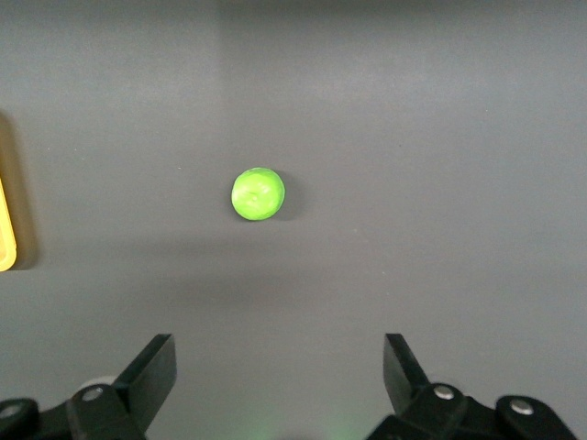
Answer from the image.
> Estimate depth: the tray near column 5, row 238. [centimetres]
56.1 centimetres.
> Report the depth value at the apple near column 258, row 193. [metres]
0.492 metres.
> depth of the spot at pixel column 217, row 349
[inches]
24.8 inches.
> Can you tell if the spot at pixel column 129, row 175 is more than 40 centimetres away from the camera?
Yes.
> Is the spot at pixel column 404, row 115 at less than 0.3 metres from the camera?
No.
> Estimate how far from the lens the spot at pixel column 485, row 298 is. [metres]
0.592 metres.
